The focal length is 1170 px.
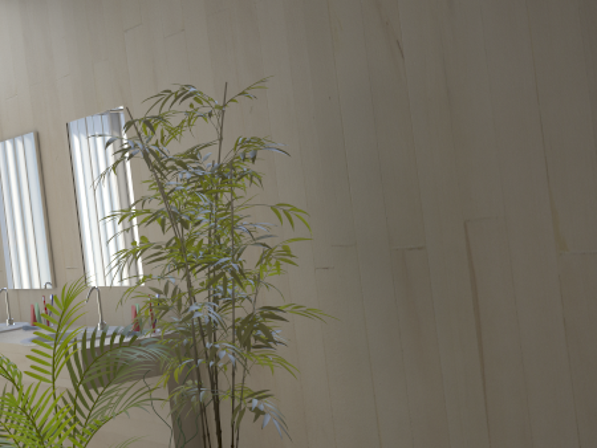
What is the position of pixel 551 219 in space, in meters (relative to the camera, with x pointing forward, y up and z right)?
(3.47, 0.01, 0.73)

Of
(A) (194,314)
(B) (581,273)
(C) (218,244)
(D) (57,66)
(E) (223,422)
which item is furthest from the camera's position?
(D) (57,66)

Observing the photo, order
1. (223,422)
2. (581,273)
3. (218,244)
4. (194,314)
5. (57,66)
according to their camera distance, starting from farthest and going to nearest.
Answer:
(57,66) > (223,422) > (218,244) > (194,314) > (581,273)

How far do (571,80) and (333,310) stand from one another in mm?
1386

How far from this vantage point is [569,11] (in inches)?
131

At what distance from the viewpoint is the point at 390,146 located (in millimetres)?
4007

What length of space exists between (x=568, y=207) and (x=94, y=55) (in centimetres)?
300

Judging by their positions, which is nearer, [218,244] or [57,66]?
[218,244]

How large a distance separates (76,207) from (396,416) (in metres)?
2.56

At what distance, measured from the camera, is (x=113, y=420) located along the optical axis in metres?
5.67

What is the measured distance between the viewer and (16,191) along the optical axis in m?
6.65

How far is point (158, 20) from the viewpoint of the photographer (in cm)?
517

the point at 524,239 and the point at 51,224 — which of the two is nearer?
the point at 524,239

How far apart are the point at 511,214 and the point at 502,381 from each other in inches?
20.8

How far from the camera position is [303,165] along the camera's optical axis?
4420mm

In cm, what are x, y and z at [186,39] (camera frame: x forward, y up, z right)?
(500, 79, -48)

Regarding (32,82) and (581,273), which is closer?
(581,273)

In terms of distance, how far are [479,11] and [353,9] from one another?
600 millimetres

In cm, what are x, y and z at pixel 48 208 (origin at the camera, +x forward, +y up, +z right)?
(636, 8, -137)

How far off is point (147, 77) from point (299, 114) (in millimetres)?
1159

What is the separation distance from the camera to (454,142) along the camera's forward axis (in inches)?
148

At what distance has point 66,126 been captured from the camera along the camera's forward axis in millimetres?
6062

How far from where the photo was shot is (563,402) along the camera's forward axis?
3512 millimetres
